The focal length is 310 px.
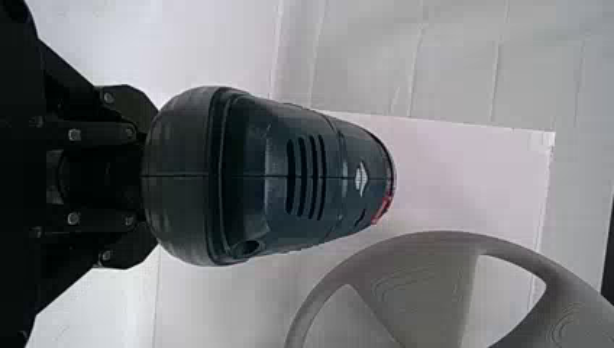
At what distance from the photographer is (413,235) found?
10.17 inches

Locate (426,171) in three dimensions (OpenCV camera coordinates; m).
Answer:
(0.125, -0.005, 0.323)

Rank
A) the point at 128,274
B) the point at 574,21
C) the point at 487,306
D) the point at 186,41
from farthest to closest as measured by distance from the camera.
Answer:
the point at 574,21
the point at 186,41
the point at 487,306
the point at 128,274

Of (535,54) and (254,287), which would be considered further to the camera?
(535,54)

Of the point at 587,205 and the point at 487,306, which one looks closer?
the point at 487,306

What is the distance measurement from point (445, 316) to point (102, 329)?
29.2 cm

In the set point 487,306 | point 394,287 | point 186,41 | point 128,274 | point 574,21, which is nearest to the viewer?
point 394,287

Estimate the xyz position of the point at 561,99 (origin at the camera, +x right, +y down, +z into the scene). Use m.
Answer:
(0.721, -0.217, 0.876)

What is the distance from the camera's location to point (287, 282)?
0.335 m

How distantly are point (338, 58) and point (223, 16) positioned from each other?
49.8 centimetres

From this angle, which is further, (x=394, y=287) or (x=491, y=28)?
(x=491, y=28)

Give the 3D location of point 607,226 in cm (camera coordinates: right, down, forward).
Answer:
(85.6, 14.4, 88.1)

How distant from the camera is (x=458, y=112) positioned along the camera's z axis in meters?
0.891

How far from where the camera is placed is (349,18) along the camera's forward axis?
2.959 ft

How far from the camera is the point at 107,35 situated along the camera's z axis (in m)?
0.238

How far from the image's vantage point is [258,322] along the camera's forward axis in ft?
1.105

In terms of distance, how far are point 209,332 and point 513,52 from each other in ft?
3.355

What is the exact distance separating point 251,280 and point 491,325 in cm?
26.0

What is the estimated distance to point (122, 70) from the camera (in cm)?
25.9

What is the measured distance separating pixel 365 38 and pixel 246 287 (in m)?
0.802

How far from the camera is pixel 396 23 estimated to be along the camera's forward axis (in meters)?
0.896

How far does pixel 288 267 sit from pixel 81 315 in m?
0.186

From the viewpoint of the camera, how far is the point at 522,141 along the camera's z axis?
1.041 feet
